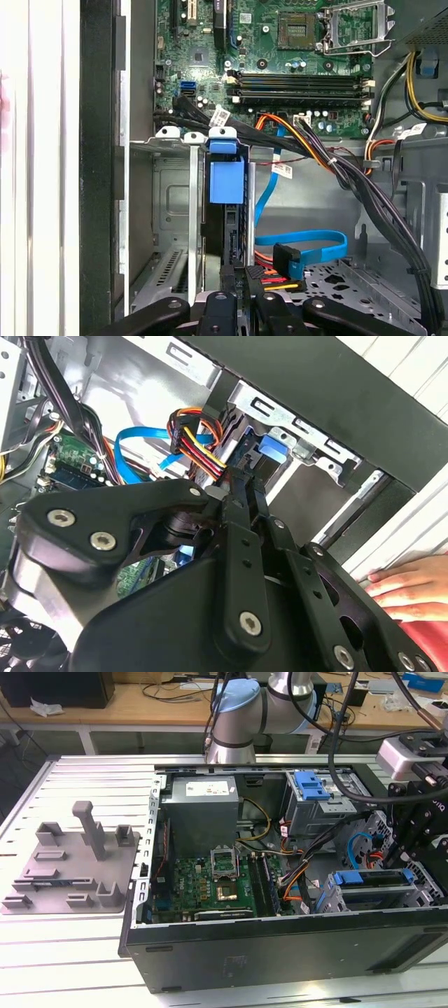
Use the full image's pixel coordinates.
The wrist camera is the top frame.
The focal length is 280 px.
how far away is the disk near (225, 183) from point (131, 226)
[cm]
approximately 10.9 cm
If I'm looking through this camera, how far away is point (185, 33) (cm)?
approximately 31.2 cm
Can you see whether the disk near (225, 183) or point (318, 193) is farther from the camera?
point (318, 193)
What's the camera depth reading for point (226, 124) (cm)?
approximately 24.8 cm
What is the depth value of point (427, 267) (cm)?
approximately 20.0 cm
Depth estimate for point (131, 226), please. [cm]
approximately 23.9 cm
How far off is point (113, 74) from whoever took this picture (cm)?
approximately 16.0 cm
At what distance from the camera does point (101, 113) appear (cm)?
approximately 15.8 cm
